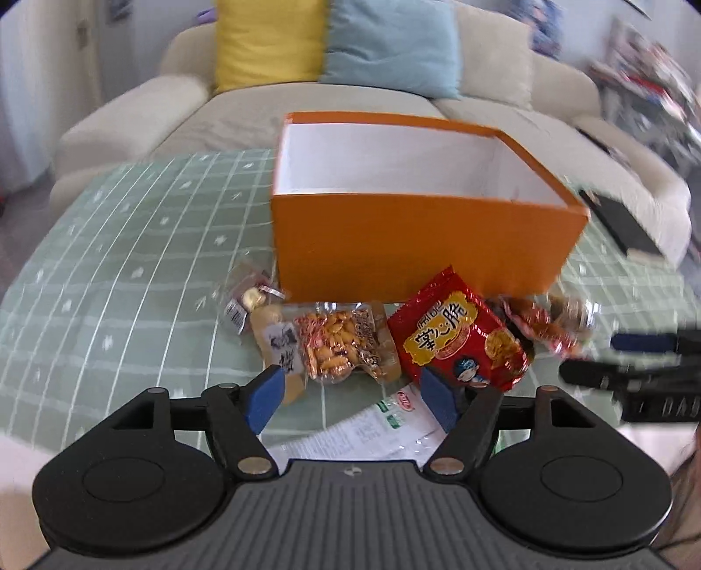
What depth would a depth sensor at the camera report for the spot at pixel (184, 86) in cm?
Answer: 79.5 centimetres
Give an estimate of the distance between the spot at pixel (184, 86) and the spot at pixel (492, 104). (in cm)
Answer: 101.6 centimetres
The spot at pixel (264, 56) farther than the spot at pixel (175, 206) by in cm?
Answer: 42.5 centimetres
